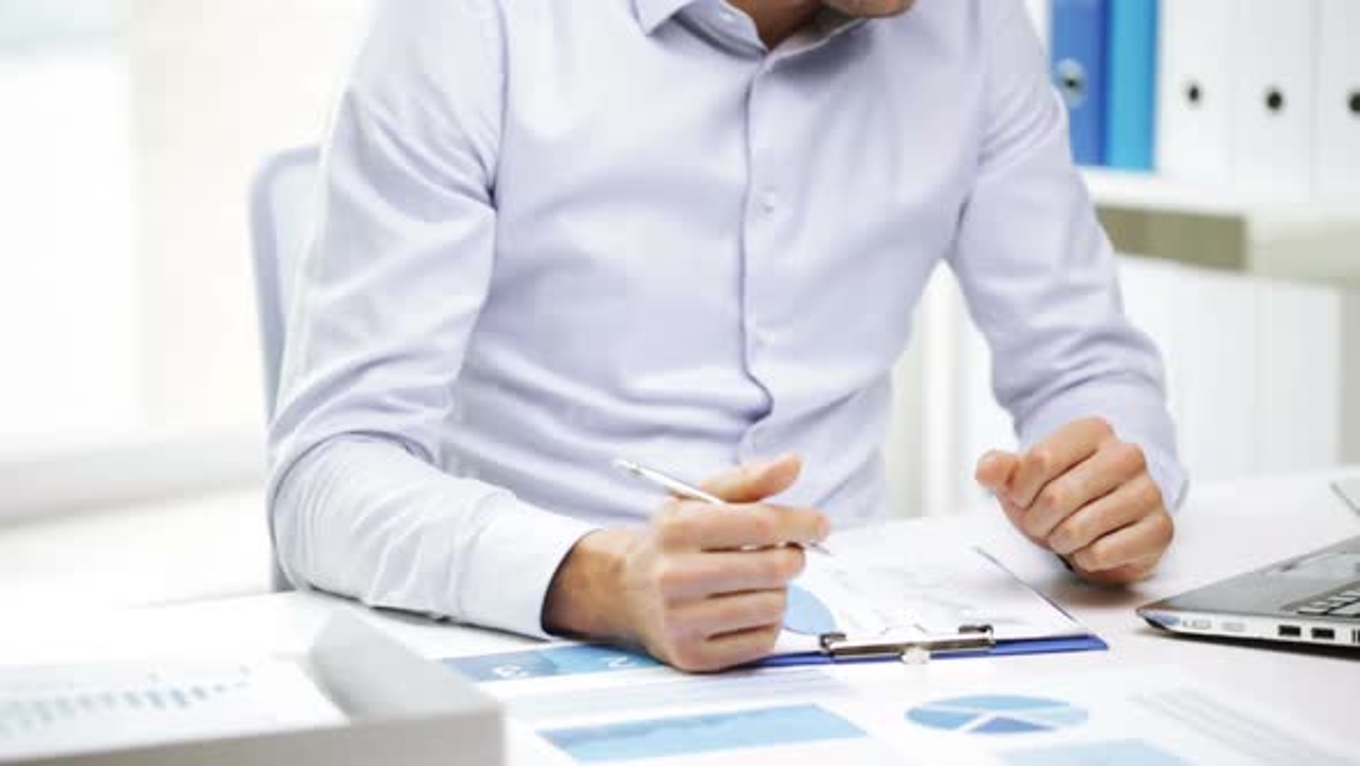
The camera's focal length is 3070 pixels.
measured depth of the chair backrest at pixel <280, 259>: 2.32 metres
length estimate for the metal clip on clipboard at pixel <909, 647>: 0.10 metres
the silver pen at pixel <690, 492> overall length: 0.14 metres
the metal clip on clipboard at pixel <909, 647> depth from viewpoint: 1.85 metres
the silver pen at pixel <690, 492> aperture needed: 0.01 metres
